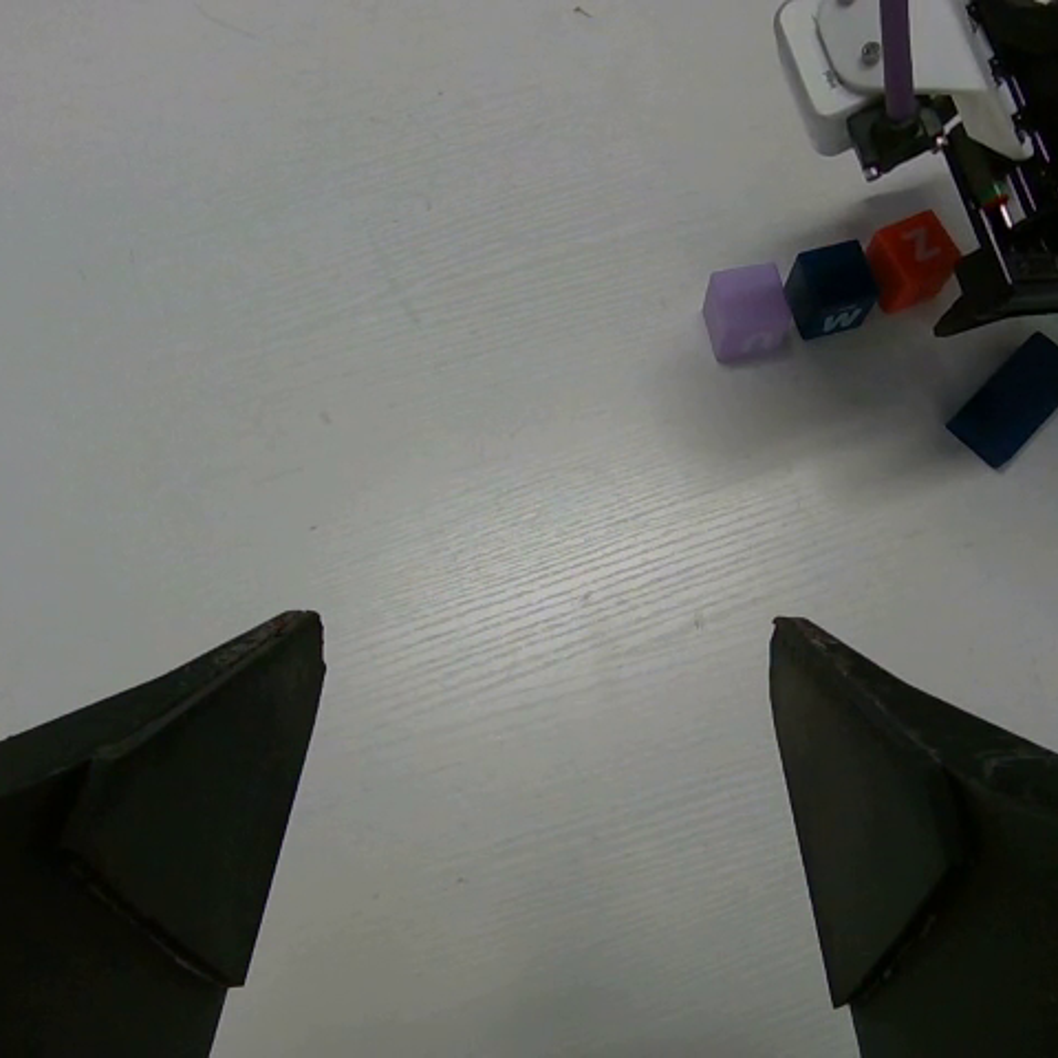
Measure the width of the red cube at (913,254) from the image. I'd put it at 3.5 centimeters.
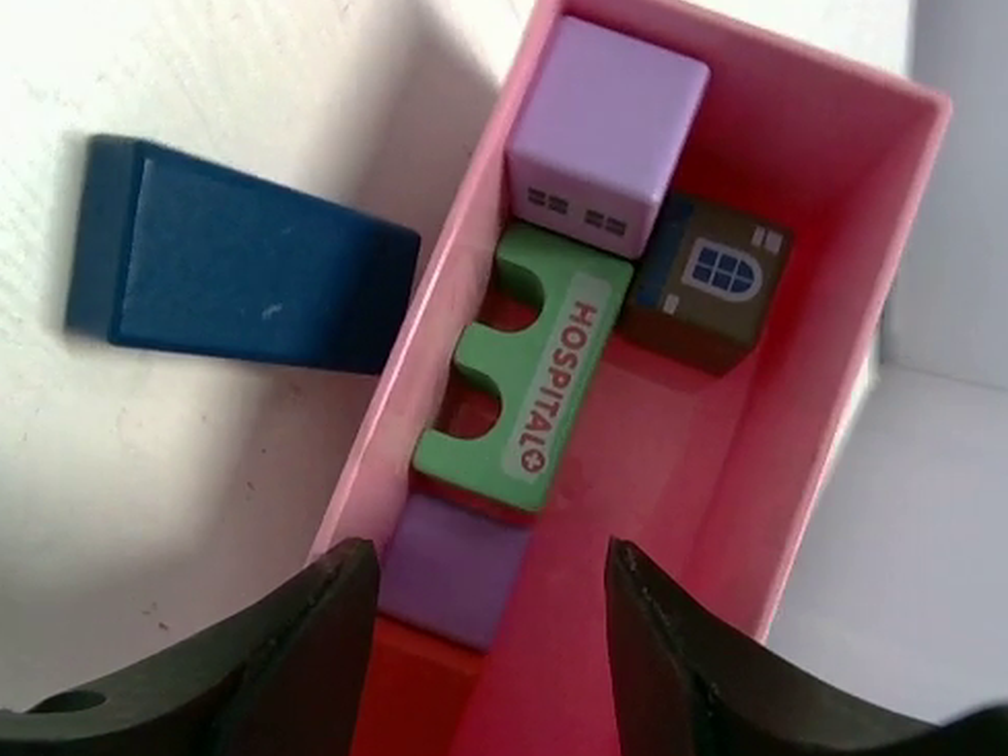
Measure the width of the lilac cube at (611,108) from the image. I'd put it at 2.9 centimeters.
